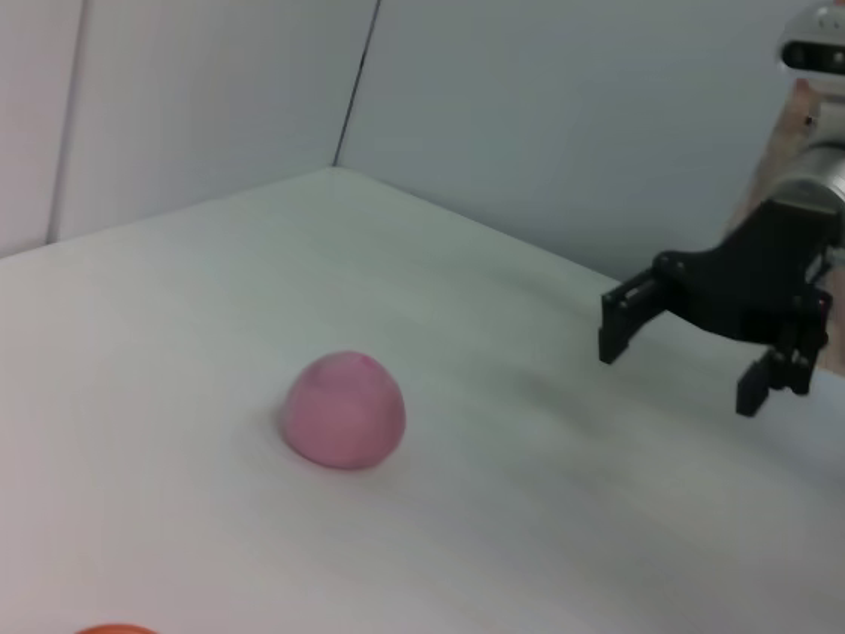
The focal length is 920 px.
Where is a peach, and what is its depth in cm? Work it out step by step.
Position in the image: (340, 409)
Endpoints: (295, 379), (396, 446)
Apparent size = sqrt((396 - 295)^2 + (446 - 379)^2) = 121 px
Physical size ≈ 6.2 cm
Depth = focal length * physical size / apparent size = 920 * 6.2 / 121 = 47.1 cm
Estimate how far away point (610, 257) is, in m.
0.885
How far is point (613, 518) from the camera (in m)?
0.499
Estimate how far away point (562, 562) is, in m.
0.451
